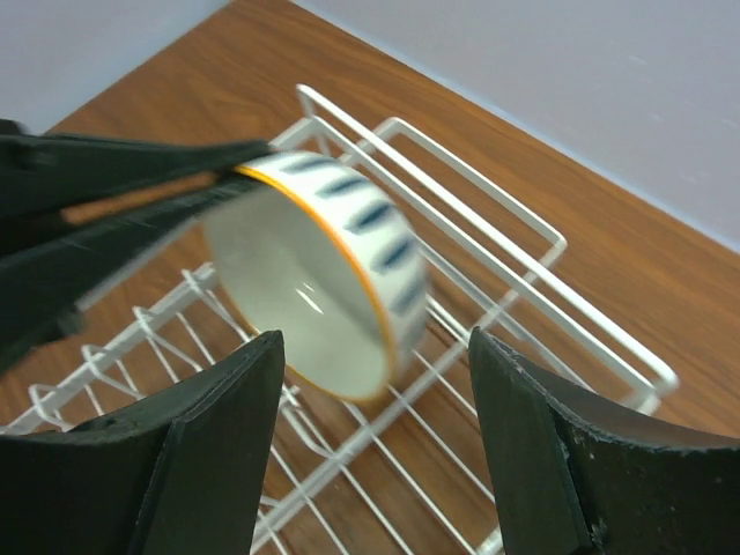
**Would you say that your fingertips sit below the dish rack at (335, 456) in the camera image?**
no

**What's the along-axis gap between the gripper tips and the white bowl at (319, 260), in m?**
around 0.062 meters

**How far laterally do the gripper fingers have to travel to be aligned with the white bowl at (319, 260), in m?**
0.026 meters left

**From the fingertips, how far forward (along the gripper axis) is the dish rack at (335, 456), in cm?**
around 2.5 centimeters

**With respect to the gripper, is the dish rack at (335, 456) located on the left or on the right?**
left

